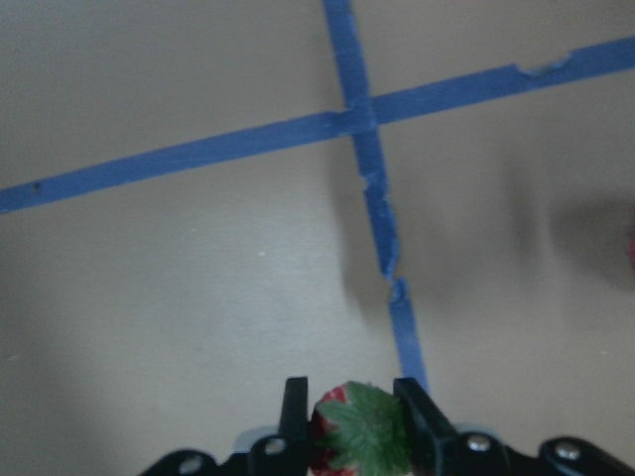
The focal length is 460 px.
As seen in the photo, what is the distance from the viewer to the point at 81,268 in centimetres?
20.3

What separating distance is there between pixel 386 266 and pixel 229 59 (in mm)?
97

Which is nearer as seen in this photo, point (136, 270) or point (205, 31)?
point (205, 31)

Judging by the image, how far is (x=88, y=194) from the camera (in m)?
0.19

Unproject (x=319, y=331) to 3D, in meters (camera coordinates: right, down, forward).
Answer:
(0.000, 0.039, 0.195)

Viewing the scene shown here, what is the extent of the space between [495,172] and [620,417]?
11.6 centimetres

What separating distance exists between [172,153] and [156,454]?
0.15 m

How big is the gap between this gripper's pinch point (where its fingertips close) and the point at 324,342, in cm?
4.0

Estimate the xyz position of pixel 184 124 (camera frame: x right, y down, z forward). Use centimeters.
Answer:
(-5.2, -4.4, 17.7)

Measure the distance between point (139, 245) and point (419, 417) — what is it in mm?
133

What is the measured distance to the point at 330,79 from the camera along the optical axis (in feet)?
0.54

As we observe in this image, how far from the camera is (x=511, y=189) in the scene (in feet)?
0.55

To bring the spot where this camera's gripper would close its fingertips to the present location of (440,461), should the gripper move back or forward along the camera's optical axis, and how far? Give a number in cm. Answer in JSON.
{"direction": "back", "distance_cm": 5.4}

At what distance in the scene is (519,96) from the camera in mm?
157

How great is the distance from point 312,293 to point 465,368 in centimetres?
7.1

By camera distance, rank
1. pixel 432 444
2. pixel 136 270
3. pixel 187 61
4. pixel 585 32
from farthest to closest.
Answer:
pixel 136 270 → pixel 187 61 → pixel 585 32 → pixel 432 444

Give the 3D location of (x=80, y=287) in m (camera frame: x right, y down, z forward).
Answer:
(-0.107, 0.021, 0.206)

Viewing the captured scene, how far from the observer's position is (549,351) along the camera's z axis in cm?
18.3

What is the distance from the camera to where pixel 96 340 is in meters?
0.21

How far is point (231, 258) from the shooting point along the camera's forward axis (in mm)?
191

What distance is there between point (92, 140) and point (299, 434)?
141 millimetres

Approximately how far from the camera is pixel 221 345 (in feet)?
0.67

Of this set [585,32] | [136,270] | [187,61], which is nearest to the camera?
[585,32]

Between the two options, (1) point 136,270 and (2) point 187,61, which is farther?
(1) point 136,270

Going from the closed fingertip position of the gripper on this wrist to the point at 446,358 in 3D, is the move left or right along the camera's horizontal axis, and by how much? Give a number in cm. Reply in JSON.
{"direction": "right", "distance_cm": 4.1}

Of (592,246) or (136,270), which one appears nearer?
(592,246)

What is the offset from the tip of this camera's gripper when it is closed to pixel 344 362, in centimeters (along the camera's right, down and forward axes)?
(-0.1, -0.5, 3.7)
